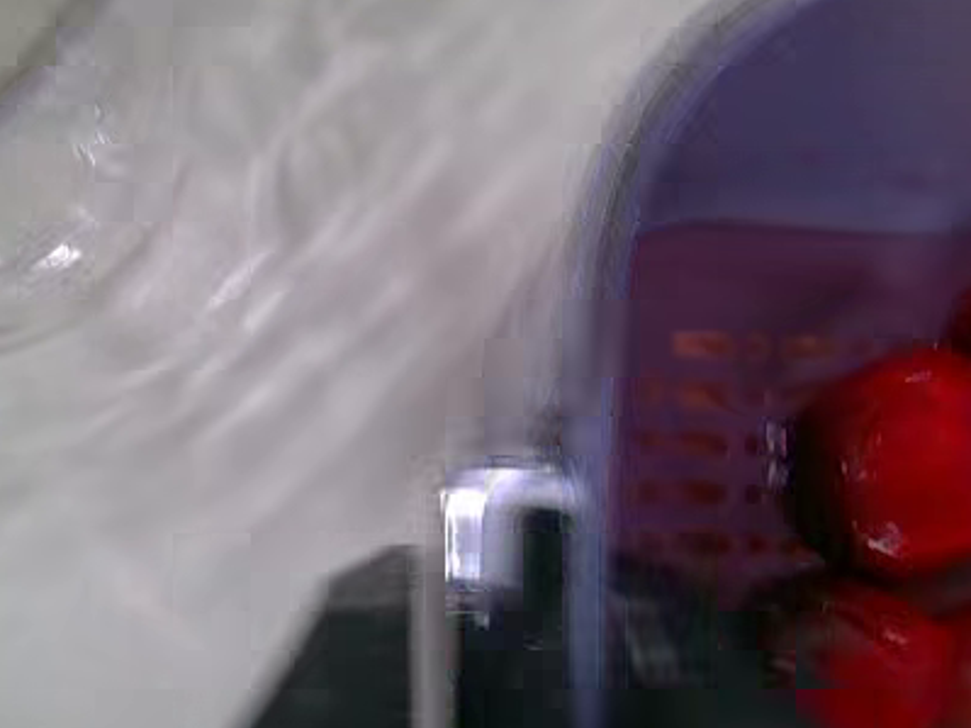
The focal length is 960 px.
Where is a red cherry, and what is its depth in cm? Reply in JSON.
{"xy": [901, 488], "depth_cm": 12.6}
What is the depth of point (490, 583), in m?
0.080
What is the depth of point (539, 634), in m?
0.079
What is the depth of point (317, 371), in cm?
16.6
